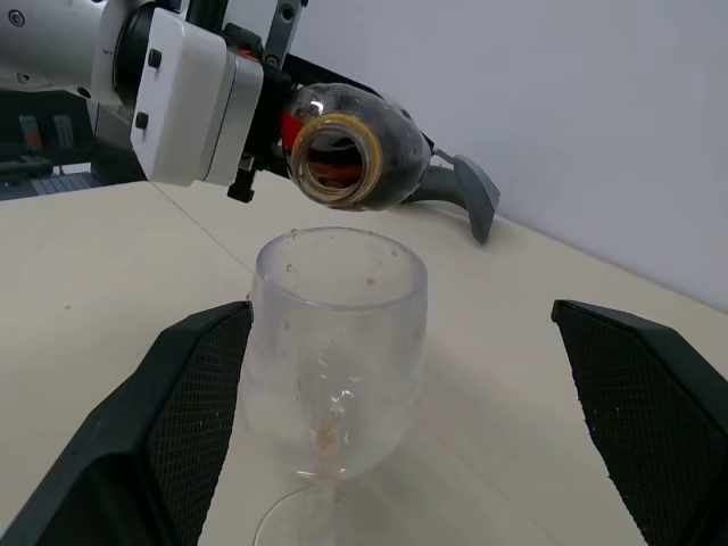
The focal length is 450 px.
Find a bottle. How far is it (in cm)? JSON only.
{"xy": [367, 131], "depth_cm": 14.2}
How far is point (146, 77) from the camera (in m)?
0.140
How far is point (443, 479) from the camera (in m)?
0.281
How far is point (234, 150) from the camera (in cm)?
14.5
